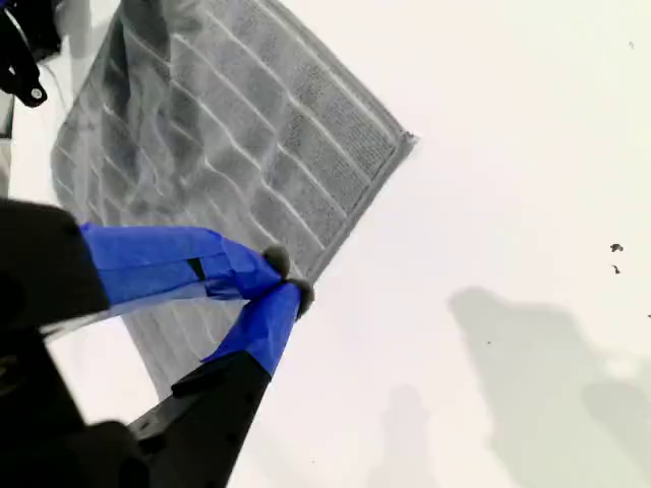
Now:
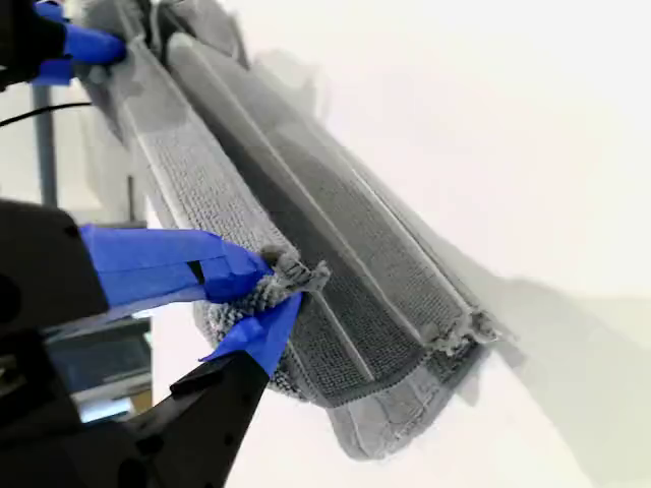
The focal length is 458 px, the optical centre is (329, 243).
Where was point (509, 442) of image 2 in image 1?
[333, 411]
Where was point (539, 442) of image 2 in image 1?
[349, 412]
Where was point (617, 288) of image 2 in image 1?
[401, 328]
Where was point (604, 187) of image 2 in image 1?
[403, 270]
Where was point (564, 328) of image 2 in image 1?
[372, 346]
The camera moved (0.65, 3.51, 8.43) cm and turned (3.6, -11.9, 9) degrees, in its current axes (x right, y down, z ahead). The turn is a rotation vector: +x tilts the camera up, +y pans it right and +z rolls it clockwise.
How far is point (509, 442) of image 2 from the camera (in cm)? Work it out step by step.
Match in image 1: (333, 411)
Lens distortion: small
Without the rotation = (333, 411) rotated by (-3.6, 11.9, -9) degrees = (461, 440)
Shift in x = 461 − 509 = -48 px
Pixels from centre = 461 − 329 = 132 px
Depth = (focal length × move right − pixels from centre × move ahead) / shift = (458 × 0.65 − 132 × 8.43) / (-48) = (297.7 − 1112.76) / (-48) = -815.06 / (-48) = 17.0 cm
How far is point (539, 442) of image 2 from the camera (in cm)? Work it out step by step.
Match in image 1: (349, 412)
Lens distortion: small
Without the rotation = (349, 412) rotated by (-3.6, 11.9, -9) degrees = (479, 439)
Shift in x = 479 − 539 = -60 px
Pixels from centre = 479 − 329 = 150 px
Depth = (focal length × move right − pixels from centre × move ahead) / shift = (458 × 0.65 − 150 × 8.43) / (-60) = (297.7 − 1264.5) / (-60) = -966.8 / (-60) = 16.1 cm
